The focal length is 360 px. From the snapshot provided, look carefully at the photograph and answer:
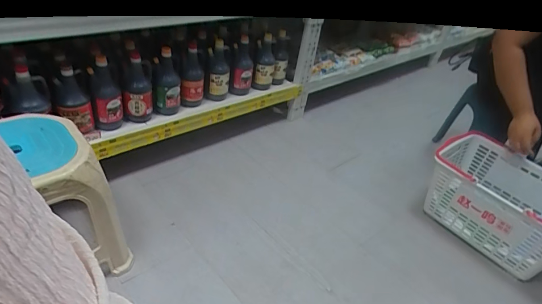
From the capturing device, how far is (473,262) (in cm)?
105.9

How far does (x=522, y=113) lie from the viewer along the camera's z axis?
3.511 feet

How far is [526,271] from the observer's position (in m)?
1.021

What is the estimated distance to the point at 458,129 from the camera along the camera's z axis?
5.308 feet

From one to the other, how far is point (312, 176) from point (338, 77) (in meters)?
0.625

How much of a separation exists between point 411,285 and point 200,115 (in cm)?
82.5

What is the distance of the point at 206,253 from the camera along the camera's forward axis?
3.261ft

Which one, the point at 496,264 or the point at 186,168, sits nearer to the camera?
the point at 496,264

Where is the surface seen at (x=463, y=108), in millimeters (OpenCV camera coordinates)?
(813, -184, 1524)

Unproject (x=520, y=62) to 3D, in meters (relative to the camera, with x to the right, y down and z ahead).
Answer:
(0.766, -0.275, 1.106)

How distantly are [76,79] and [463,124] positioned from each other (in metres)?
1.512

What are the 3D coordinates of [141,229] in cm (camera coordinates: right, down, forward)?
(-36.1, 21.7, 100.1)

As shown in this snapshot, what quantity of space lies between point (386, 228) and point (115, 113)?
35.78 inches

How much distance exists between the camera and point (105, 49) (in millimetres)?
1122

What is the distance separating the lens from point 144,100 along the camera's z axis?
110.2 cm

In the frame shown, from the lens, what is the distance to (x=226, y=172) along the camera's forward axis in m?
1.284

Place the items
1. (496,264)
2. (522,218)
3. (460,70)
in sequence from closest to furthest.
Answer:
(522,218)
(496,264)
(460,70)

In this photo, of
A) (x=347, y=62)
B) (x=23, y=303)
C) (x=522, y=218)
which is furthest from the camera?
(x=347, y=62)

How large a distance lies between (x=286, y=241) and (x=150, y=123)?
567mm

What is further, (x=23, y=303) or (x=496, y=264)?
(x=496, y=264)

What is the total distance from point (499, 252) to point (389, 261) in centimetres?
33.4

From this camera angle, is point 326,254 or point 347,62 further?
point 347,62

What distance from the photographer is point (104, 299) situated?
0.248 m
